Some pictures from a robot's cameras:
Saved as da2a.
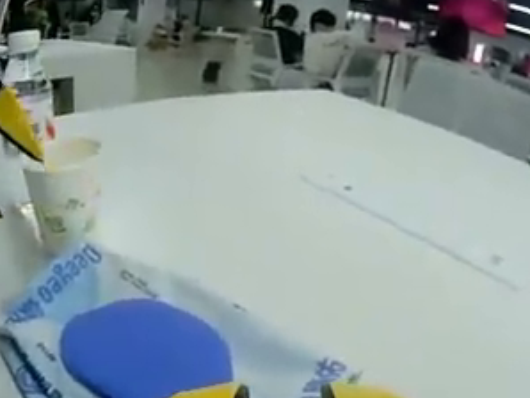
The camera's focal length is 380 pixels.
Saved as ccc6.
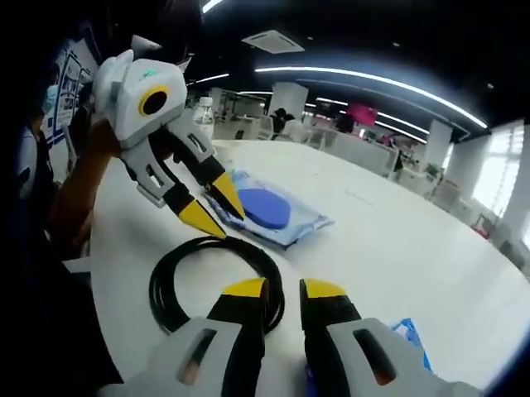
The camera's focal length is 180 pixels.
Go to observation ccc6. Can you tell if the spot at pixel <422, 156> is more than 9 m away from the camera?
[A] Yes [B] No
B
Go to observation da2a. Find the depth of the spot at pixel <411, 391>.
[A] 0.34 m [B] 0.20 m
B
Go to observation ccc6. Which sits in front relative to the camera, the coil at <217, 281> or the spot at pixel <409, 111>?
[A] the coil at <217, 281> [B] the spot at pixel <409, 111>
A
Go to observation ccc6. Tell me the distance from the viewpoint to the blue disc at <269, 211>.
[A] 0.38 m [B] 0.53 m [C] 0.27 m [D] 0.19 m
C
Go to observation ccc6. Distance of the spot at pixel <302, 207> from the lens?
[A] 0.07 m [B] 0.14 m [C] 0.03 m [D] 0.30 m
D
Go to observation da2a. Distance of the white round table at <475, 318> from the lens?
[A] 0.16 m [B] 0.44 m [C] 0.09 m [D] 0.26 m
D
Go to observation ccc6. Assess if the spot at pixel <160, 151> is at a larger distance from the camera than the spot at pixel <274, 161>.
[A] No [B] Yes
A
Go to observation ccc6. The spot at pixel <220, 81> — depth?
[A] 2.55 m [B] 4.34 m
B
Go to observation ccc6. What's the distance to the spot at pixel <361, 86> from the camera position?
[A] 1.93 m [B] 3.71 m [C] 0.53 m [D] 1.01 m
B
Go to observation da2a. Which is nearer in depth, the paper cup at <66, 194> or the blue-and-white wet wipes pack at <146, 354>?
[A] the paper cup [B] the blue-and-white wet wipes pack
B
